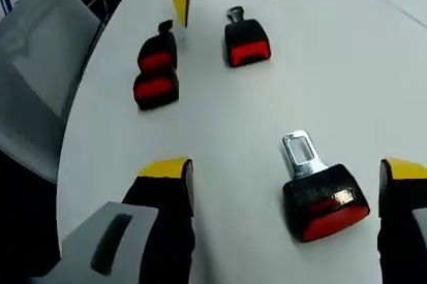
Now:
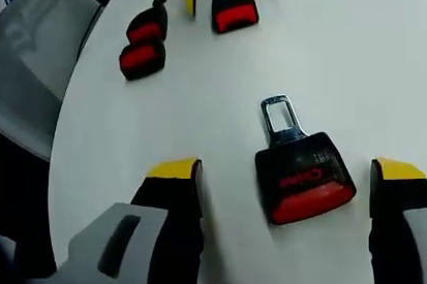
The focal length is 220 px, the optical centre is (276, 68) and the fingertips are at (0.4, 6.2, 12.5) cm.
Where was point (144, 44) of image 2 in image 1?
[158, 75]
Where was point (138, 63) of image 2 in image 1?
[153, 94]
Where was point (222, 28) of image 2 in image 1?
[236, 62]
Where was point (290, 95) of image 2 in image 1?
[307, 130]
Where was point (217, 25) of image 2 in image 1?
[231, 59]
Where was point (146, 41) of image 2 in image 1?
[159, 71]
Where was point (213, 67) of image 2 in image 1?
[229, 101]
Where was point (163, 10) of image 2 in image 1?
[171, 37]
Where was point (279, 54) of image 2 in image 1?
[292, 90]
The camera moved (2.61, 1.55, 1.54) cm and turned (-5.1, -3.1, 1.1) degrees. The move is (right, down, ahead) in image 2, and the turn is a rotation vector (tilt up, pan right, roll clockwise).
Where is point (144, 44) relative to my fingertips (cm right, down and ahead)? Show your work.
In image 1: (158, 75)
Lens distortion: too large to triangulate
Depth ~ 20.0 cm
Right of the camera ~ -13.9 cm
Down from the camera ~ -2.4 cm
From the fingertips = (right, down, depth) - fingertips = (-13.9, -2.4, 20.0) - (0.4, 6.2, 12.5) = (-14.3, -8.6, 7.5) cm
If I closed now, would that point be between the fingertips? no
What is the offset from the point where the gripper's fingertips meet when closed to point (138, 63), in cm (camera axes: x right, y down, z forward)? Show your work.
In image 1: (153, 94)
Lens distortion: too large to triangulate
Depth ~ 19.9 cm
Right of the camera ~ -14.6 cm
Down from the camera ~ -0.5 cm
From the fingertips = (right, down, depth) - fingertips = (-14.6, -0.5, 19.9) - (0.4, 6.2, 12.5) = (-15.0, -6.7, 7.4) cm
If I closed now, would that point be between the fingertips? no
